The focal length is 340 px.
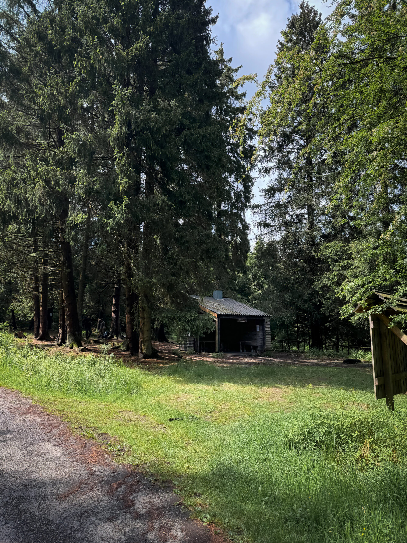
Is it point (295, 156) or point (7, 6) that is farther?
point (295, 156)

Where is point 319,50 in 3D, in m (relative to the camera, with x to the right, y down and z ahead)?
(2.91, -5.55, 8.43)

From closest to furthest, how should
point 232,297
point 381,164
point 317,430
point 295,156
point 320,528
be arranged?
1. point 320,528
2. point 317,430
3. point 381,164
4. point 295,156
5. point 232,297

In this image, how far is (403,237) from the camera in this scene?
6.62 m

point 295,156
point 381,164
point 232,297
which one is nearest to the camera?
point 381,164

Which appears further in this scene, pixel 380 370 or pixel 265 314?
pixel 265 314

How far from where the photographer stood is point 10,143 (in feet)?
45.8

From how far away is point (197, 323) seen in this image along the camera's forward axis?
13.1m

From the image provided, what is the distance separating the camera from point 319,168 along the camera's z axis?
19.0 meters

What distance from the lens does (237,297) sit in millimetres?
32625

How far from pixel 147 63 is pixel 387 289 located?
13.8 m

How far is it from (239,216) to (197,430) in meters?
17.0

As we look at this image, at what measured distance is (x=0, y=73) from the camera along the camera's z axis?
14047 millimetres

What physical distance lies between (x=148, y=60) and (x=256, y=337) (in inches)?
682

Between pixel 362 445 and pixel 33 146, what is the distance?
1663cm

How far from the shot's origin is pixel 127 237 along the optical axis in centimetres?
1273

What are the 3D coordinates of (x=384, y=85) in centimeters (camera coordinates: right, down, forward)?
(327, -335, 606)

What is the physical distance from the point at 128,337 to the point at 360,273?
11.4m

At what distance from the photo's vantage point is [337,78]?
730cm

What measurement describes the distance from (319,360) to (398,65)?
49.0 feet

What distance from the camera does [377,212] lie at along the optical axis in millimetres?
10586

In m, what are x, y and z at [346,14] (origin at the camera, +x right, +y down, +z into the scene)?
(2.67, -4.79, 6.27)

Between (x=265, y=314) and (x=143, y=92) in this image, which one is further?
(x=265, y=314)
